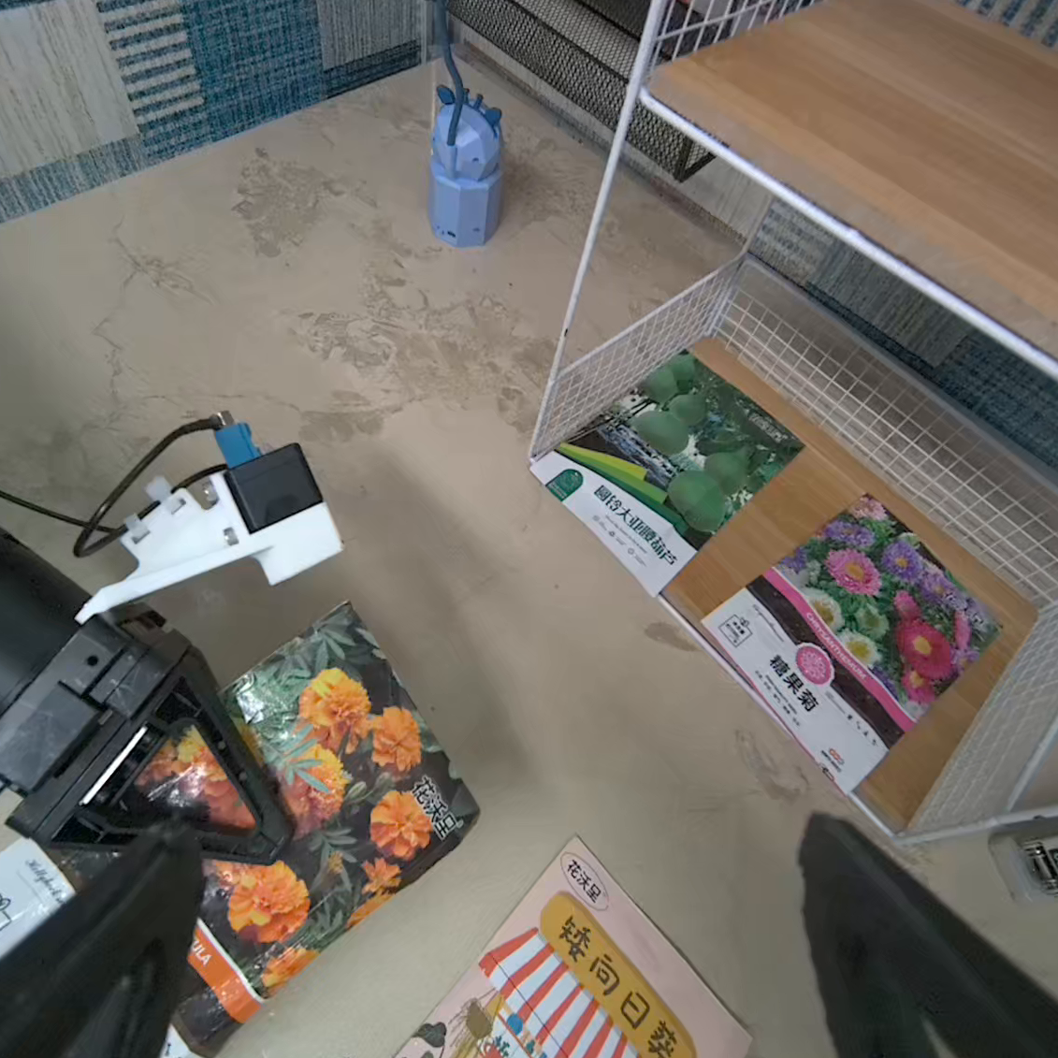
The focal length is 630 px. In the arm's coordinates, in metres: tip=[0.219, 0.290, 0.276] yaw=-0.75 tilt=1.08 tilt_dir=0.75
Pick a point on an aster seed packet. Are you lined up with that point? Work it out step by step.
Aster seed packet: at (854, 633)
Where the gripper would land if lowered straight down: (429, 940)
Offset right in the picture: about 0.259 m
Offset up in the picture: about 0.158 m
Picture right, in the arm's axes = (cos(yaw), sin(yaw)) = (cos(-0.75), sin(-0.75)) = (0.732, -0.682)
Picture up, in the arm's axes = (-sin(yaw), cos(yaw)) = (0.682, 0.732)
Move = offset right * picture right + offset up * picture up = 0.259 * (0.732, -0.682) + 0.158 * (0.682, 0.732) = (0.297, -0.061) m
Goal = tip + move = (0.219, 0.290) + (0.297, -0.061) = (0.516, 0.229) m
Distance to move = sqrt(0.297^2 + (-0.061)^2) = 0.303 m
Lined up (within 0.02 m)? 0.303 >= 0.02, so no
